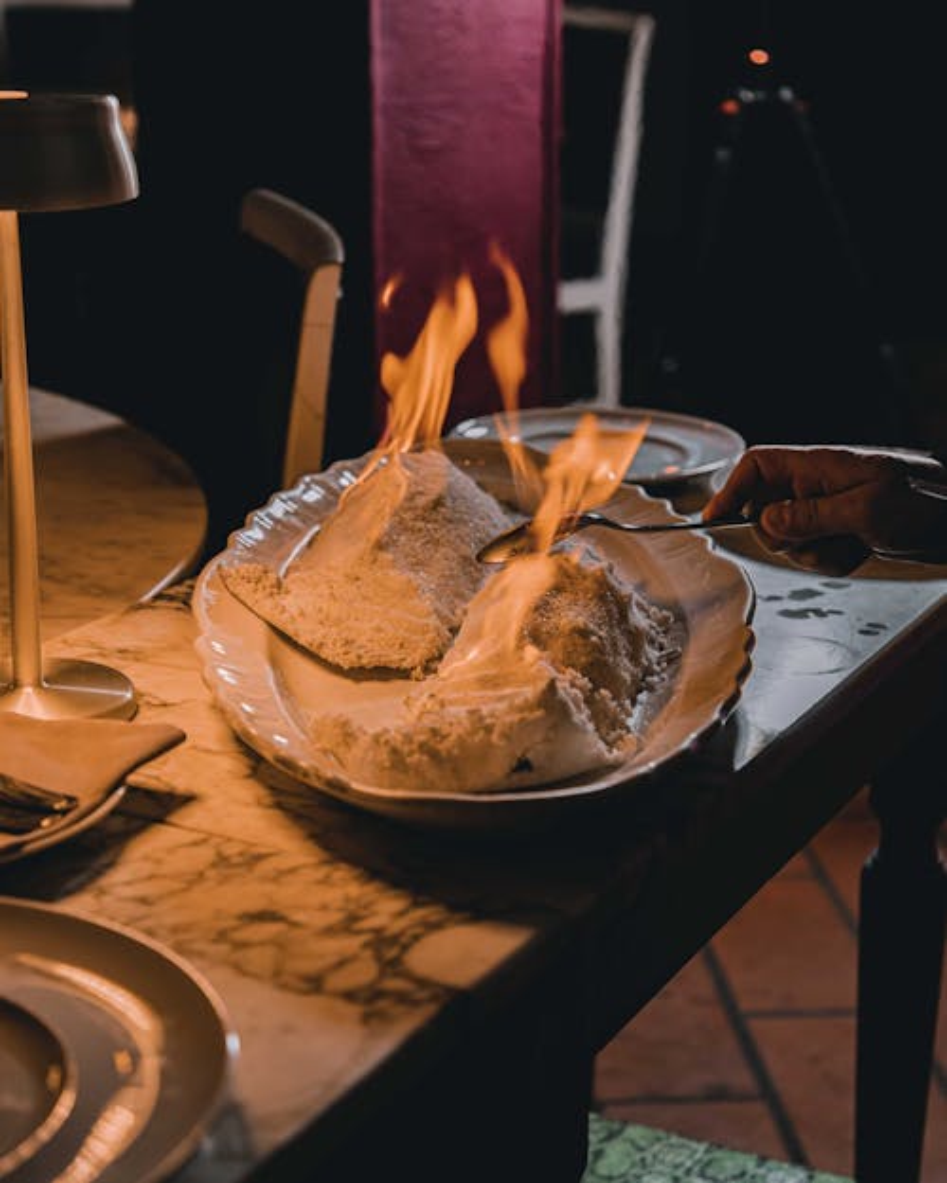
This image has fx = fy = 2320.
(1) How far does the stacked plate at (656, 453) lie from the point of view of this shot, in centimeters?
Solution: 209.4 cm, roughly.
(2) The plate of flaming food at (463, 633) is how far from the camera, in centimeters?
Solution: Around 148.9 cm.
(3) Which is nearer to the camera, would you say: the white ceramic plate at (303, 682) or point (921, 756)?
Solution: The closer one is the white ceramic plate at (303, 682).
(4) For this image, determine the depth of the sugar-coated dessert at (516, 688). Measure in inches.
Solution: About 53.3 in from the camera.
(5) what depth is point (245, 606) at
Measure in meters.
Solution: It's 1.558 m away.
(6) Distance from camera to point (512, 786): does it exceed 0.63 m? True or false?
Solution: true
